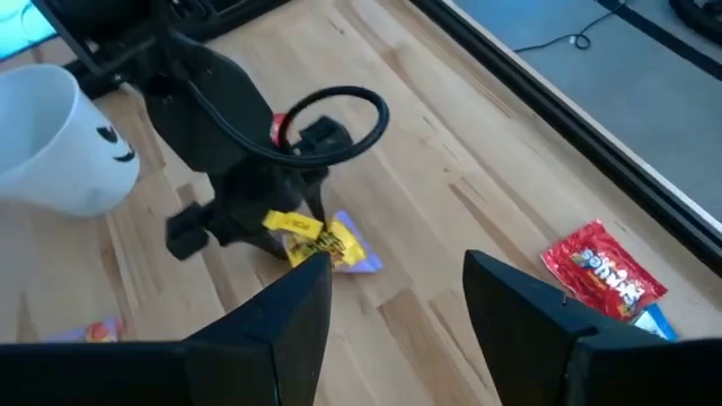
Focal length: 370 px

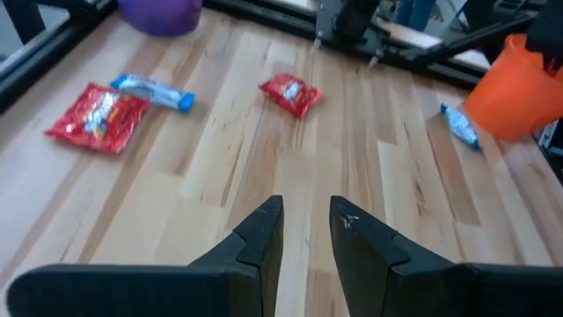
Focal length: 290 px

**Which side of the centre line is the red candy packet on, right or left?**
left

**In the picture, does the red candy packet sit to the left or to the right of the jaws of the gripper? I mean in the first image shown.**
right

